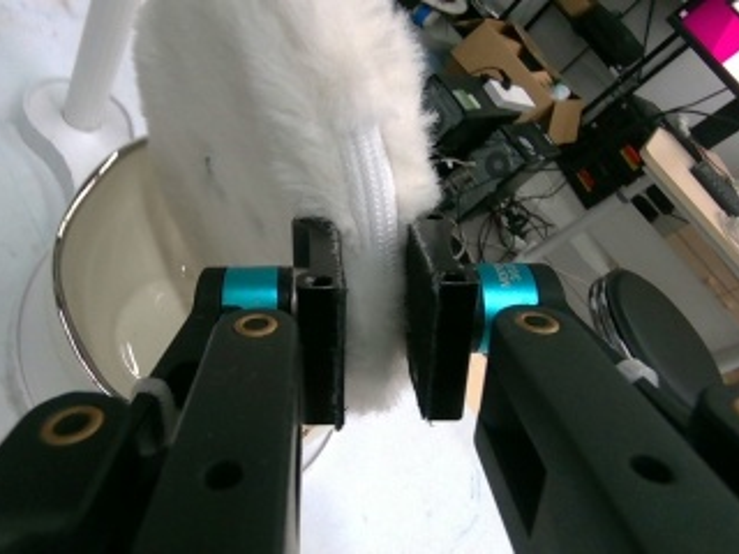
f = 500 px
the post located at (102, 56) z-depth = 231 mm.
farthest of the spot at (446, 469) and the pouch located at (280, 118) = The spot at (446, 469).
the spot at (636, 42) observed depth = 2383 mm.
